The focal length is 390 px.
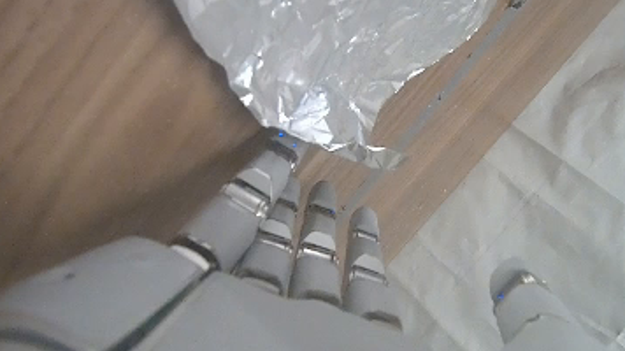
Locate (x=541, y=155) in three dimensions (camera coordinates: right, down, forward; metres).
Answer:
(0.294, -0.023, 0.477)

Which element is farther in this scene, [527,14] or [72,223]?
[527,14]

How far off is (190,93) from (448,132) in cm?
26.4

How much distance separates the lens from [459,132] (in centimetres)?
37.6

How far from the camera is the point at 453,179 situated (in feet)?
1.55

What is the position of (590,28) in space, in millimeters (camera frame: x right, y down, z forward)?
(352, -170, 477)

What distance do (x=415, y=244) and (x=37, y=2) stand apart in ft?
1.58

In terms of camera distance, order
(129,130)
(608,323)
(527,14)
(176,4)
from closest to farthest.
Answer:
1. (176,4)
2. (129,130)
3. (527,14)
4. (608,323)

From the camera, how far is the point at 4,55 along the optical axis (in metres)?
0.11

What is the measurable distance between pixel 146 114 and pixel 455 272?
17.60 inches

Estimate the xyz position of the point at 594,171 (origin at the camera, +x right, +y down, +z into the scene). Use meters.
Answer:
(0.341, -0.005, 0.442)

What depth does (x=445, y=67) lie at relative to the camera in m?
0.27

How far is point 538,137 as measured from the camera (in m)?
0.48

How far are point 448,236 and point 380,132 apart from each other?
30.2cm

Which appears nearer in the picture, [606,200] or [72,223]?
[72,223]

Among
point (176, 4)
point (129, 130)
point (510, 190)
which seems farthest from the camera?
point (510, 190)

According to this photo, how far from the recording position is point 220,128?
0.17m

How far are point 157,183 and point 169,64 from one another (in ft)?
0.16

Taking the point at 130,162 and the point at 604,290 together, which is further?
the point at 604,290

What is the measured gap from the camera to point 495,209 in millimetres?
487

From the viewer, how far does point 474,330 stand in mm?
463

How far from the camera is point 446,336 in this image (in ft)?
1.56

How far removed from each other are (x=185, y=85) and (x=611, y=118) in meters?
0.51
